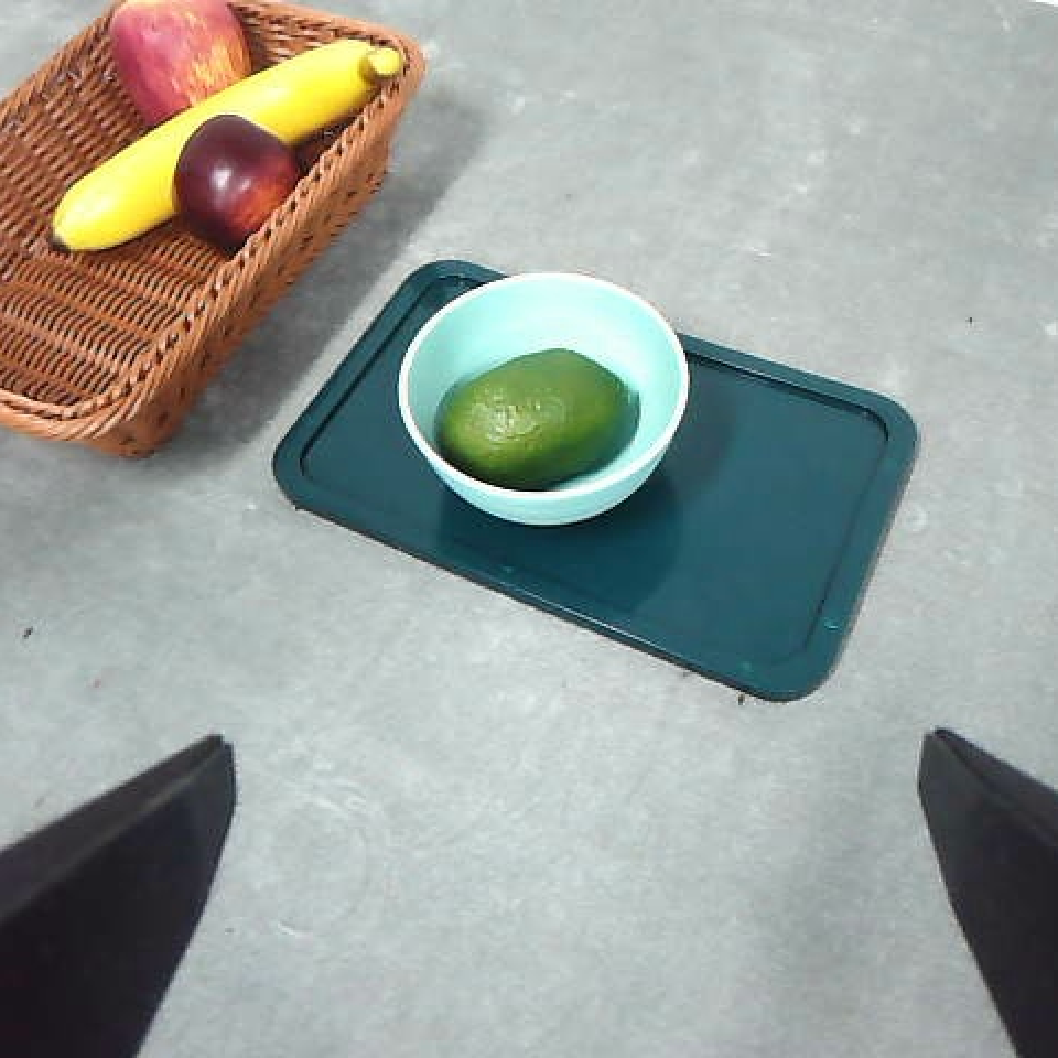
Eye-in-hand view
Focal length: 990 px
how wide the dark maroon round fruit is? I need it in centimetres. Answer in a sentence. Answer: The dark maroon round fruit has a width of 5 centimeters.
Who's closer to the camera, the red apple or the dark tray? Answer in a sentence. Answer: The nearer to the camera, of the red apple and the dark tray, is the dark tray.
Work out which of the dark maroon round fruit and the dull dark-green avocado is closer to the camera. Answer in a sentence. Answer: Depth-wise, of the dark maroon round fruit and the dull dark-green avocado, the nearer is the dull dark-green avocado.
